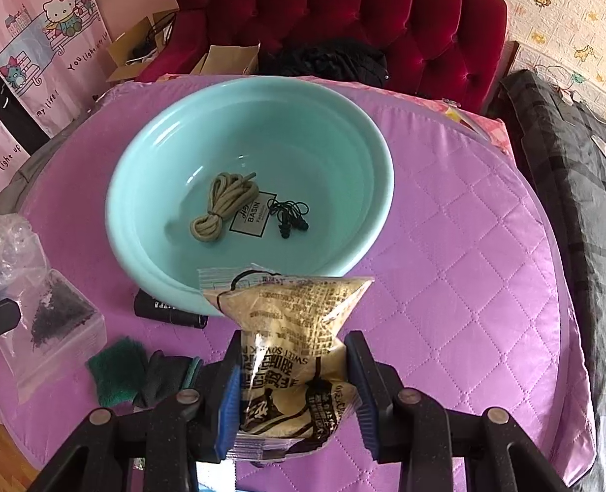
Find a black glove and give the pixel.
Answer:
(165, 376)

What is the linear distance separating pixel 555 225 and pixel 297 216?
2.691 feet

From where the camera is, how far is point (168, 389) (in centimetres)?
22.2

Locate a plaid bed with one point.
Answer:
[600, 224]

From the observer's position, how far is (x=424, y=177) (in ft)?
1.179

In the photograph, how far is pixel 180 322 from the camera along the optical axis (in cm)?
27.5

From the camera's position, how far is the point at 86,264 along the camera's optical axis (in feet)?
1.041

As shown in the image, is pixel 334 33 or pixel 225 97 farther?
pixel 334 33

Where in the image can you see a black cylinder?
(169, 310)

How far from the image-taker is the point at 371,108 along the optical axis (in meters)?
0.419

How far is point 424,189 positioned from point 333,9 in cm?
88.7

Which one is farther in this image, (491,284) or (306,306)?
(491,284)

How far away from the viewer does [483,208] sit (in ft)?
1.094

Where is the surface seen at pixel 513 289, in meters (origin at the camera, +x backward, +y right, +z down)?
(-0.285, 0.242, 0.047)

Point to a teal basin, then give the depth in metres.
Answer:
(354, 155), 0.296 metres

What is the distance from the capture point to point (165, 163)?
0.316 metres

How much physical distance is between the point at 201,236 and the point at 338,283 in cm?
22.1

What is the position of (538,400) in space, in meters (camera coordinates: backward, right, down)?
(-0.226, 0.263, 0.167)

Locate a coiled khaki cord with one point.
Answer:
[221,207]

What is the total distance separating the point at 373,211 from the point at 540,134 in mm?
1001

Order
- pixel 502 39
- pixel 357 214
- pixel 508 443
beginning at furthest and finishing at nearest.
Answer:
1. pixel 502 39
2. pixel 357 214
3. pixel 508 443

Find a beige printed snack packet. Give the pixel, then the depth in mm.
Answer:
(293, 338), 104 mm

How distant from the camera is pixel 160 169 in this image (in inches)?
12.29
